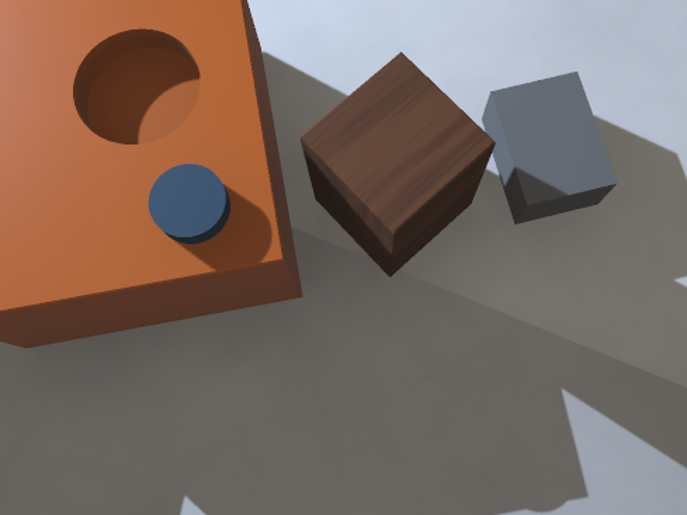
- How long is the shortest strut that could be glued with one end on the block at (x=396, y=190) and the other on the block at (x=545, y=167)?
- 1.5 cm.
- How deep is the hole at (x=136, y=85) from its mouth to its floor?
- 1.3 cm.
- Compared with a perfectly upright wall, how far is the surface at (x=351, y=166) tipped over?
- 90°.
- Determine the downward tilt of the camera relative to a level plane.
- 76°.
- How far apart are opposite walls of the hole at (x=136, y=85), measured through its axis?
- 4.4 cm.
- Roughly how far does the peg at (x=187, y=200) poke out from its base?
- 0.8 cm.
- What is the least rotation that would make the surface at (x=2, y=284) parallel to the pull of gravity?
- 90°.
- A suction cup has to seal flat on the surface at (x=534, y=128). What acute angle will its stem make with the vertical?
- 0°.
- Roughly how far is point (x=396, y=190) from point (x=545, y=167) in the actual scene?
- 7.7 cm.
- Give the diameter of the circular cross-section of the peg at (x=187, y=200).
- 2.5 cm.
